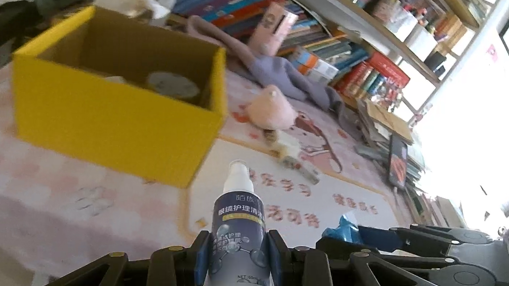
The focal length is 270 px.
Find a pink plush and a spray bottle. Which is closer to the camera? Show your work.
Pink plush: at (269, 111), depth ≈ 48.7 cm
Spray bottle: at (239, 270), depth ≈ 11.6 cm
Compare the depths: 11.6 < 48.7
Closer: spray bottle
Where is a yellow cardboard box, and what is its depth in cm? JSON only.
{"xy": [132, 129], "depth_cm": 26.1}
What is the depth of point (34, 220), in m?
0.211
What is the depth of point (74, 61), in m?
0.360
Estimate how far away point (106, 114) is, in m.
0.244
